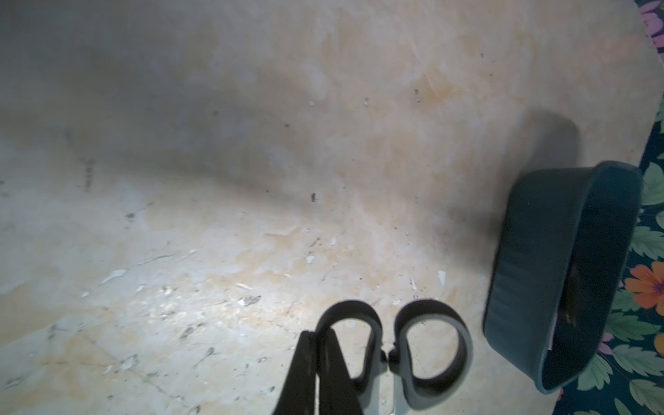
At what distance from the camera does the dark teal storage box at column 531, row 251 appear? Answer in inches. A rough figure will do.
10
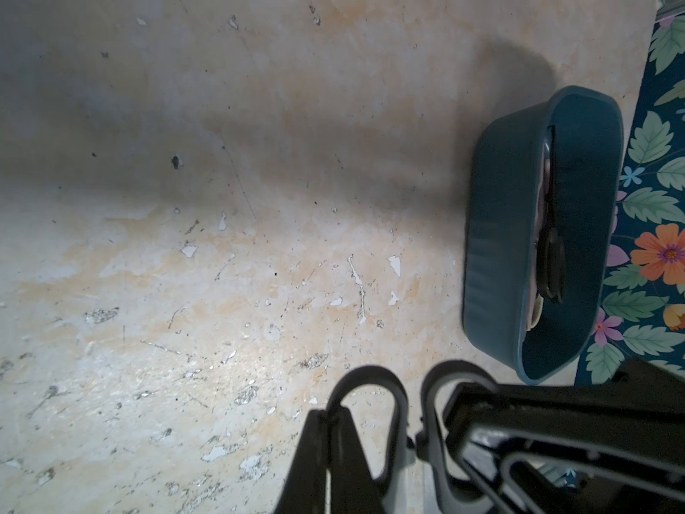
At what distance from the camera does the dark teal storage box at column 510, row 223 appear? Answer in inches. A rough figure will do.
9
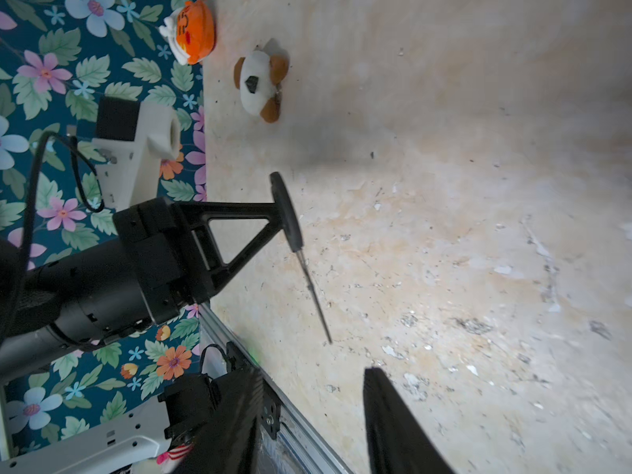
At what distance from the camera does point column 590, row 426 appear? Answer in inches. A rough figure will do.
6
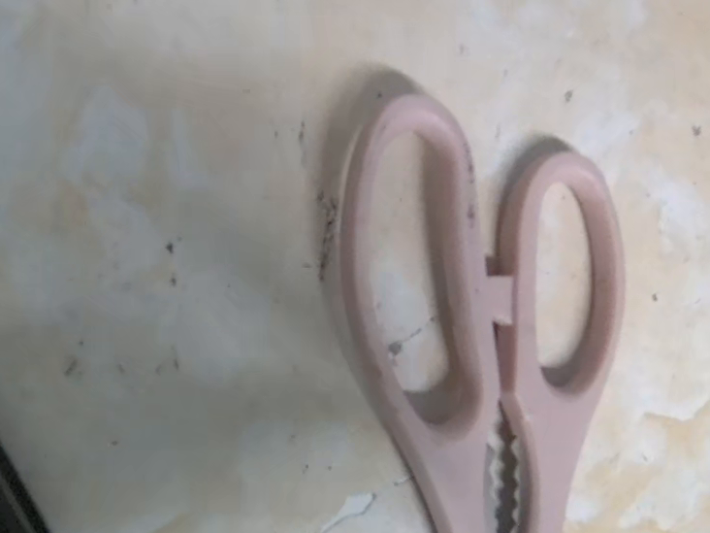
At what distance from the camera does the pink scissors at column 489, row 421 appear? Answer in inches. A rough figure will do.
6
